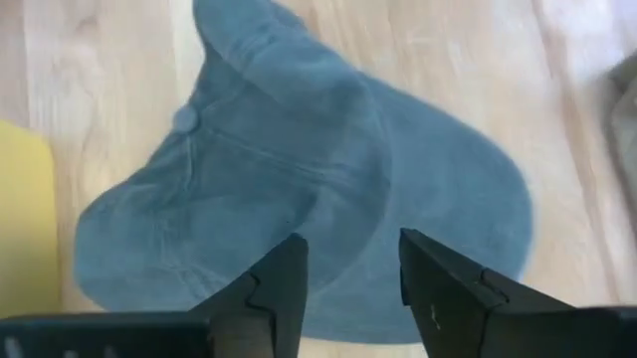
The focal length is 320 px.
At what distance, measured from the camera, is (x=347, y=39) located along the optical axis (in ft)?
0.674

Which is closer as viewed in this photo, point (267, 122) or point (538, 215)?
point (267, 122)

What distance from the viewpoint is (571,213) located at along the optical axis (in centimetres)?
18.9

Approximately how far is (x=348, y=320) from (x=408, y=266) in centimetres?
8.6

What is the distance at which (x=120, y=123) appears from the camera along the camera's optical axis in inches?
7.86

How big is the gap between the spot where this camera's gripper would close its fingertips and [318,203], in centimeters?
4.3

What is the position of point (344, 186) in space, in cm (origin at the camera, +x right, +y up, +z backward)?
(1.1, -0.2, -15.1)

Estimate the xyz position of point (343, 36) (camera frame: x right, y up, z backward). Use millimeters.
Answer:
(15, 94, -206)

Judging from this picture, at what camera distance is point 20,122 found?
7.89 inches

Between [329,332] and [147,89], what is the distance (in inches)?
7.18

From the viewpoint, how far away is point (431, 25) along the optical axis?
0.206m

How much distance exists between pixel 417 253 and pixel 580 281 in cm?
16.1

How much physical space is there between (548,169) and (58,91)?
30.9cm

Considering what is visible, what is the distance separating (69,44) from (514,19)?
11.37 inches

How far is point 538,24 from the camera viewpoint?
206mm

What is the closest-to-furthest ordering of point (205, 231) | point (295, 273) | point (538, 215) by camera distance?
point (295, 273)
point (205, 231)
point (538, 215)

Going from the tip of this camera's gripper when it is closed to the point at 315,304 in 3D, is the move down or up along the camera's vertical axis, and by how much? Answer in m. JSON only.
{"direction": "down", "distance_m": 0.042}

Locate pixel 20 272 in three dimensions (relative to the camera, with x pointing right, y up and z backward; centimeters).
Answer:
(-15.3, -4.6, -16.2)

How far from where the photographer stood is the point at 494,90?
0.656ft

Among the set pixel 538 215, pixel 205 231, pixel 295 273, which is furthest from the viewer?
pixel 538 215

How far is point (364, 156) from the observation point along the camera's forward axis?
153mm

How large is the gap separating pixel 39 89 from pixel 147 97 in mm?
71

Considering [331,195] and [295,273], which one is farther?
[331,195]

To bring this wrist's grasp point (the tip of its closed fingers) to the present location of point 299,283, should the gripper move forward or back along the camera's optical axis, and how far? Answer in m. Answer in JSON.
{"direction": "back", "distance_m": 0.026}

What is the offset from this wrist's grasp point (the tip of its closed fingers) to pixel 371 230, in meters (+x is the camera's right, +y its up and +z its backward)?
(0.014, -0.003, -0.043)

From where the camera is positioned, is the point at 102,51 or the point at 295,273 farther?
the point at 102,51

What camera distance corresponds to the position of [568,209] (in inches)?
7.46
